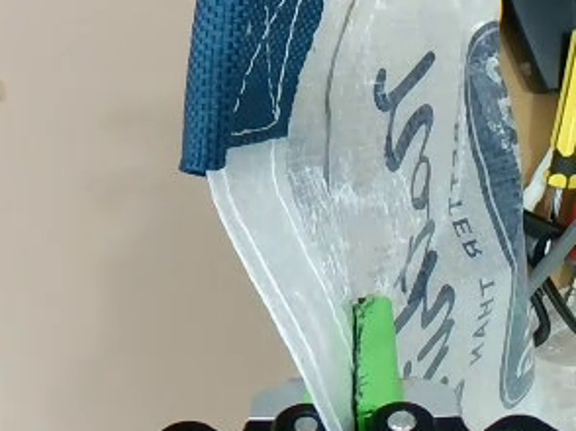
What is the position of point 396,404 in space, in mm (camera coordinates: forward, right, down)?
(113, 17, 31)

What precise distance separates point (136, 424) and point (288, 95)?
0.317 metres

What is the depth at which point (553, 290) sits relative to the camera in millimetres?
332

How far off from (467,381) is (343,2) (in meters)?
0.127

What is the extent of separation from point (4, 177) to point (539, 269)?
0.287m

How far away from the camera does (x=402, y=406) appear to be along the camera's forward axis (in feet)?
0.368

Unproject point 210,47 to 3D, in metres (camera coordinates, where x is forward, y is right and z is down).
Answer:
(0.103, -0.012, -0.025)

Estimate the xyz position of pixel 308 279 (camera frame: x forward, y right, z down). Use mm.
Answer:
(124, 3, 11)

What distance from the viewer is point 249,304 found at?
1.244ft

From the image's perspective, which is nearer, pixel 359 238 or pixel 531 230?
pixel 359 238

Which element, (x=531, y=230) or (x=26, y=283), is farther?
(x=26, y=283)

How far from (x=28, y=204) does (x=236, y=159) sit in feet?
0.976

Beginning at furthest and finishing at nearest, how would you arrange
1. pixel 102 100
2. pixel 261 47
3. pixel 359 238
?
pixel 102 100 → pixel 359 238 → pixel 261 47

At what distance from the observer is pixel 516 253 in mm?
226

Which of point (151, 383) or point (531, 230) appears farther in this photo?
point (151, 383)

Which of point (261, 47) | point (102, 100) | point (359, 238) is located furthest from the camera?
point (102, 100)

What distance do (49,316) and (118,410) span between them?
0.065m

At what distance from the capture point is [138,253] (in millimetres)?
378

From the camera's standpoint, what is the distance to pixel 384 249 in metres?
0.168

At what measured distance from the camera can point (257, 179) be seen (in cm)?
11.8

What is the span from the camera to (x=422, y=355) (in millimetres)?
187

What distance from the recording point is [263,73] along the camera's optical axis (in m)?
0.111

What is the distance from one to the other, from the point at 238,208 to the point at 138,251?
0.900 ft
